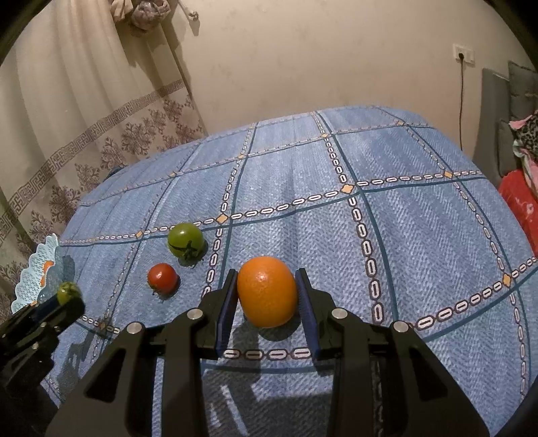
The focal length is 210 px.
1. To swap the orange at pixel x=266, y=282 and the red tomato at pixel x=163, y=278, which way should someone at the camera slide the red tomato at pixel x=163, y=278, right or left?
right
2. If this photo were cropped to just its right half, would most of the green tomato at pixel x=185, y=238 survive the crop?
no
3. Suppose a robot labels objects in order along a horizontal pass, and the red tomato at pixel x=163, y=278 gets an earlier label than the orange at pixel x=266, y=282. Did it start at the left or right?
left
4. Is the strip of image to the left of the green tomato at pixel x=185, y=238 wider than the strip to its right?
no
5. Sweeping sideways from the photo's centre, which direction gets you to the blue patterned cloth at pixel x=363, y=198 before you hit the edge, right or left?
right
